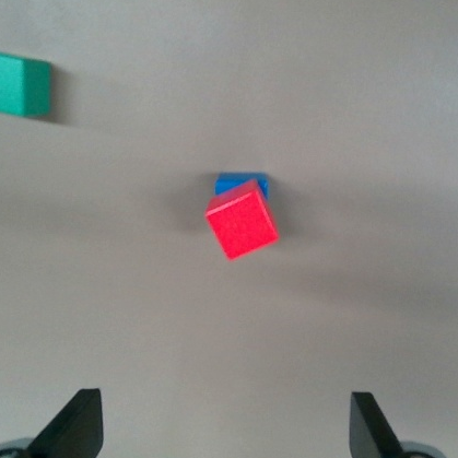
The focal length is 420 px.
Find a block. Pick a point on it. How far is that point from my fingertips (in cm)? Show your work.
Where the fingertips would meet: pixel (230, 402), depth ≈ 16.4 cm
Block: pixel (9, 83), depth ≈ 36.6 cm
Ahead = object depth - fingertip depth = 36.6 - 16.4 = 20.2 cm
Right of the fingertips ≈ -20.7 cm
Down from the fingertips ≈ -20.4 cm
Total distance = √(ahead² + right² + down²) = √(20.2² + (-20.7)² + (-20.4)²) = 35.4 cm
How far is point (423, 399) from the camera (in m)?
0.55
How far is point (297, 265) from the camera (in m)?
0.48
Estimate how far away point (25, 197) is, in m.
0.45
